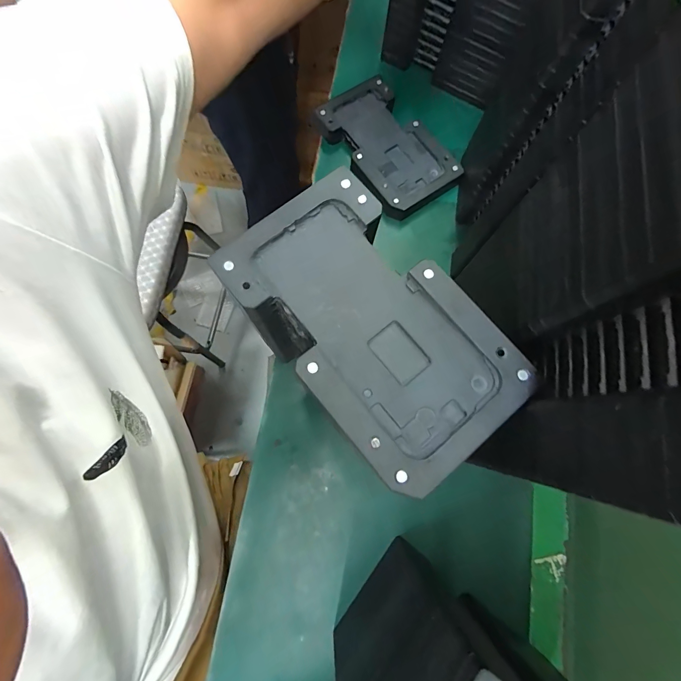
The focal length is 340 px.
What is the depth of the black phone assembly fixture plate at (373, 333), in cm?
21.2
